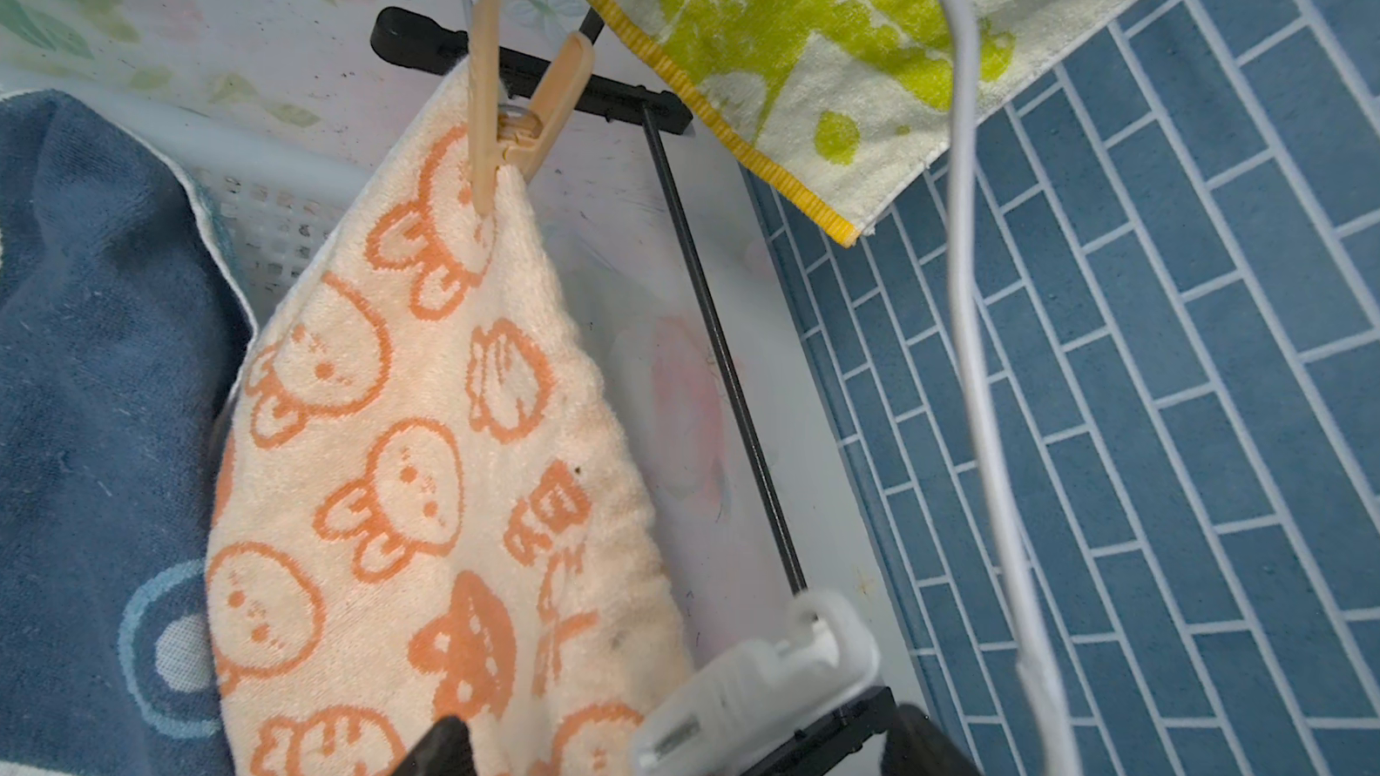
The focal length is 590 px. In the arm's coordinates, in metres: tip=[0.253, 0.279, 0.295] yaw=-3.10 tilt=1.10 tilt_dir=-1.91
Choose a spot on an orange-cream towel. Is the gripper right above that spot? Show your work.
Orange-cream towel: pixel (436, 491)
Spot straight below the gripper: (333, 740)
Offset right in the image: about -0.010 m (measured in the arm's xy plane; from this camera angle, the point appears right of the landing spot)
Offset up in the image: about 0.076 m
Image right, in the arm's axes = (cos(yaw), sin(yaw)) = (cos(-3.10), sin(-3.10)) = (-0.999, -0.042)
Image up, in the arm's axes = (-sin(yaw), cos(yaw)) = (0.042, -0.999)
Move = offset right * image right + offset up * image up = -0.010 * (-0.999, -0.042) + 0.076 * (0.042, -0.999) = (0.013, -0.076) m
Target = tip + move = (0.253, 0.279) + (0.013, -0.076) = (0.266, 0.203) m
Length of the move = sqrt(0.013^2 + (-0.076)^2) = 0.077 m
Lined up (within 0.02 m)? 0.077 >= 0.02, so no
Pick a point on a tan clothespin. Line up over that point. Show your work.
Tan clothespin: pixel (484, 81)
Spot straight below the gripper: (333, 740)
Offset right in the image: about -0.041 m (measured in the arm's xy plane; from this camera angle, the point appears right of the landing spot)
Offset up in the image: about 0.189 m
Image right, in the arm's axes = (cos(yaw), sin(yaw)) = (cos(-3.10), sin(-3.10)) = (-0.999, -0.042)
Image up, in the arm's axes = (-sin(yaw), cos(yaw)) = (0.042, -0.999)
Move = offset right * image right + offset up * image up = -0.041 * (-0.999, -0.042) + 0.189 * (0.042, -0.999) = (0.049, -0.187) m
Target = tip + move = (0.253, 0.279) + (0.049, -0.187) = (0.302, 0.092) m
Length of the move = sqrt(0.049^2 + (-0.187)^2) = 0.193 m
Lined up to begin with (within 0.02 m)? 0.193 >= 0.02, so no
